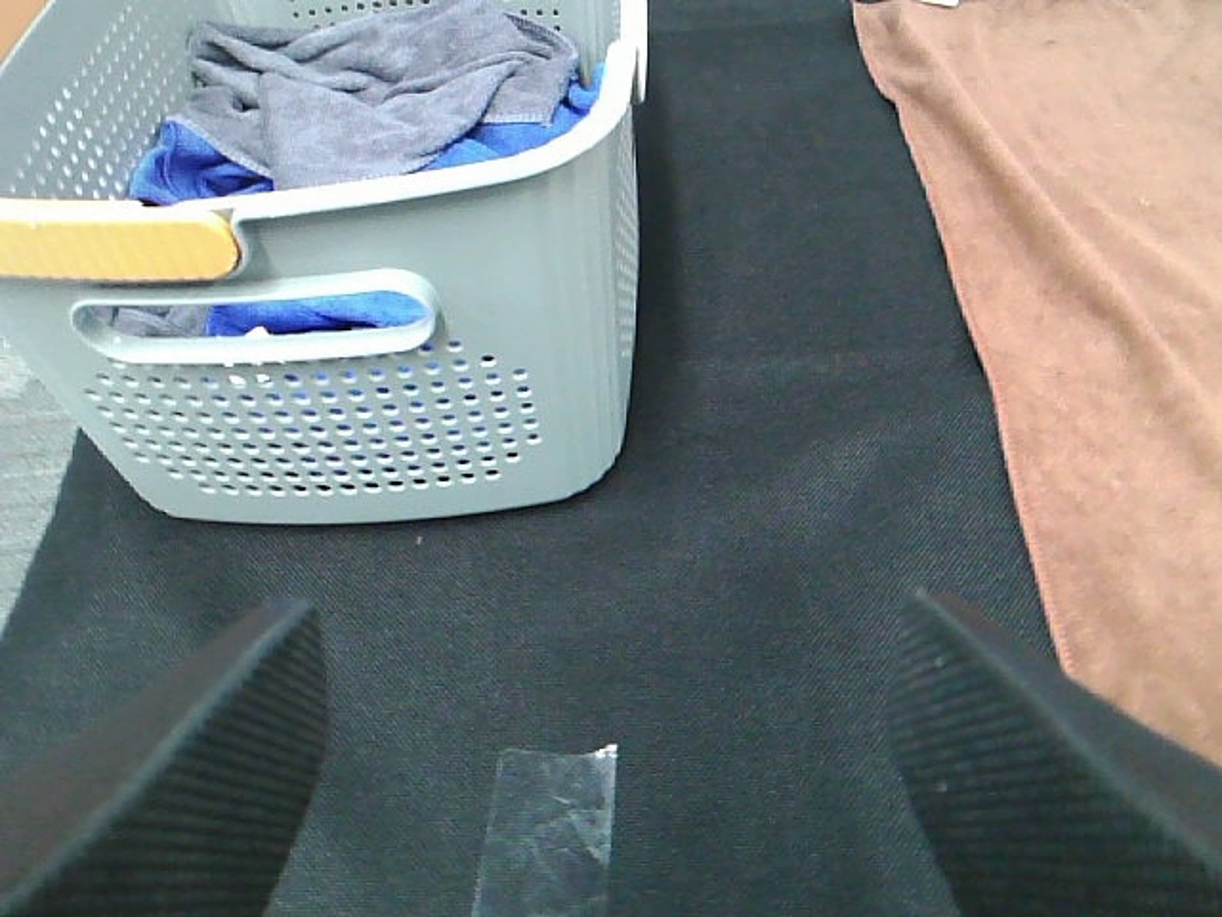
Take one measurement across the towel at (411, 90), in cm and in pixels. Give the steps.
Physical size ≈ 21.6 cm
Opposite edges: (181, 112), (571, 75)
Size in pixels = √((571 − 181)² + (112 − 75)²) = 392 px
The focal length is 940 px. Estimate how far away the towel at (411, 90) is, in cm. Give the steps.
Distance from the camera = focal length × physical size / size in pixels = 940 × 21.6 / 392 = 51.8 cm
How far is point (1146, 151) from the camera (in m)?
0.552
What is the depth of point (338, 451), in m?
0.375
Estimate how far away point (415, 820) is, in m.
0.344
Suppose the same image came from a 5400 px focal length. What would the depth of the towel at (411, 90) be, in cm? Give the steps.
Distance from the camera = focal length × physical size / size in pixels = 5400 × 21.6 / 392 = 297.6 cm
